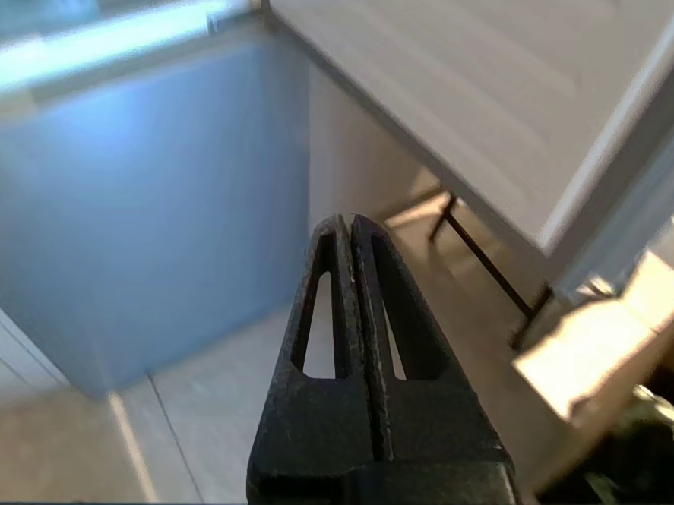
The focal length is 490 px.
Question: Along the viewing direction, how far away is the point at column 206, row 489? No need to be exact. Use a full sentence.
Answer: The camera depth at the point at column 206, row 489 is 1109 millimeters.

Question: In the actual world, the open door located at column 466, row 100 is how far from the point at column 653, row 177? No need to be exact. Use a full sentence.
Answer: Measured in 3D, the distance from the open door located at column 466, row 100 to the point at column 653, row 177 is 168 millimeters.

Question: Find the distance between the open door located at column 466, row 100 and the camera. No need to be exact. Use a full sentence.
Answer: The estimated depth of the open door located at column 466, row 100 from the camera is 456 millimeters.

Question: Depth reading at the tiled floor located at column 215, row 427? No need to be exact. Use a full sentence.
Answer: Along the camera's viewing axis, the tiled floor located at column 215, row 427 is 1195 millimeters out.

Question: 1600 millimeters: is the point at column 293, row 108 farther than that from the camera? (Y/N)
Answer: N.

